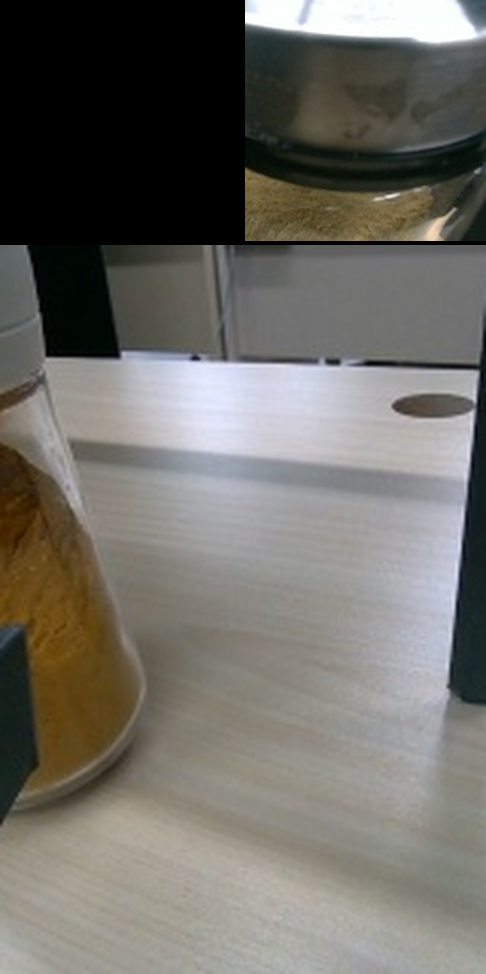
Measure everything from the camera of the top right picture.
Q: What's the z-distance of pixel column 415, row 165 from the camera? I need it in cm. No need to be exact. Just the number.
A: 6
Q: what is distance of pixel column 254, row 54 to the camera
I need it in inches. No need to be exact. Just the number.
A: 2
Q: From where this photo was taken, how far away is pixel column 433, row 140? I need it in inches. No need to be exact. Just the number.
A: 2
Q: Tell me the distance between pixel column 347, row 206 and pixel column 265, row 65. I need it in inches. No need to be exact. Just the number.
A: 1
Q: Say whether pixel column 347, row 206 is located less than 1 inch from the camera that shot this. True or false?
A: false
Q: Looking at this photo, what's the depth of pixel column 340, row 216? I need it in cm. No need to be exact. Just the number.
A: 6
